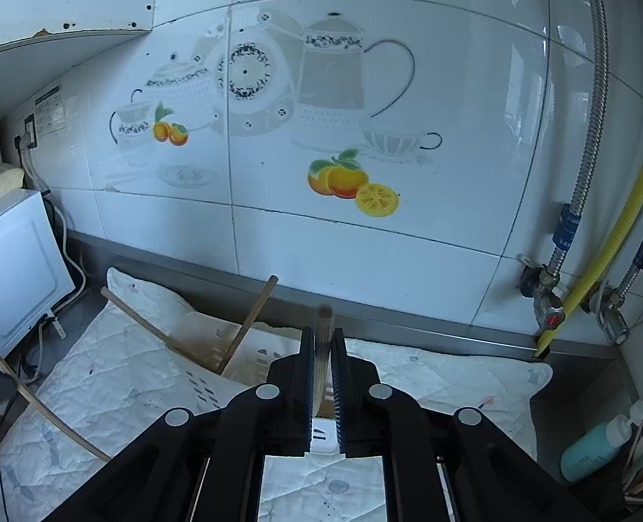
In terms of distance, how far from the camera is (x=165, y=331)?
44.0 cm

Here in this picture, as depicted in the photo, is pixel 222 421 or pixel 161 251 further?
pixel 161 251

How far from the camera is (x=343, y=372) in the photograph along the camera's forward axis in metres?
0.094

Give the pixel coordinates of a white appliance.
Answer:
[3, 272]

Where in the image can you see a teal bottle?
(586, 454)

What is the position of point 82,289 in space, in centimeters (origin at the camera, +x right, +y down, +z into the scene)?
(-55.6, 6.6, 50.6)

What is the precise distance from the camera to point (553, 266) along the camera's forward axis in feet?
0.787

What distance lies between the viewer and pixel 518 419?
0.322m

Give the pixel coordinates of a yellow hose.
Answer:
(629, 207)

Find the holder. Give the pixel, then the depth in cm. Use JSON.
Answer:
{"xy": [252, 358], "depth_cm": 29.9}

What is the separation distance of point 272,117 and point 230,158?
0.074m

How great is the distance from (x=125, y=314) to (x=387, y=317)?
469mm

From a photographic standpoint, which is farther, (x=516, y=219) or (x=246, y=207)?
(x=246, y=207)

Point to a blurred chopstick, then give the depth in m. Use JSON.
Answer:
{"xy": [323, 320], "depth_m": 0.130}

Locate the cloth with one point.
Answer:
[291,515]

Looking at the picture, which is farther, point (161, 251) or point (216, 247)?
point (161, 251)

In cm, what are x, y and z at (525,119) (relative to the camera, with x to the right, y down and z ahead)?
(19.9, -13.8, 20.6)

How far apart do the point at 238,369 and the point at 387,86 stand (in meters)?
0.327

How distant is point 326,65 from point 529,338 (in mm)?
424

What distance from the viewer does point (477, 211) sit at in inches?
10.73

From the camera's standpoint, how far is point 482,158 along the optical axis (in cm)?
24.3

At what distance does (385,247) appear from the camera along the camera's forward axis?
327mm

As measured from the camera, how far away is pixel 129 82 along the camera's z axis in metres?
0.285
